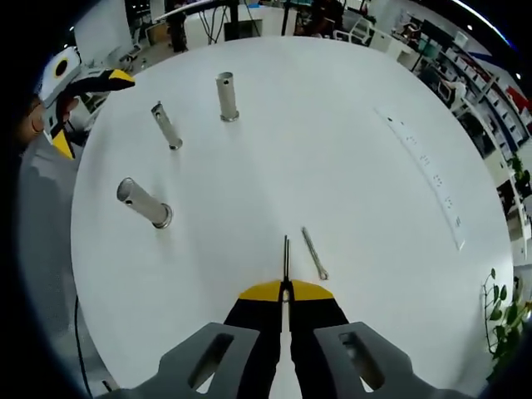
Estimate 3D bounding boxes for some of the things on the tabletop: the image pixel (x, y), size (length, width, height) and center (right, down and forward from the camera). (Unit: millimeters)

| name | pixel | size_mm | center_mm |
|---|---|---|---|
| silver metal cylinder | [129, 192] | [22, 19, 66] | [-104, 6, 129] |

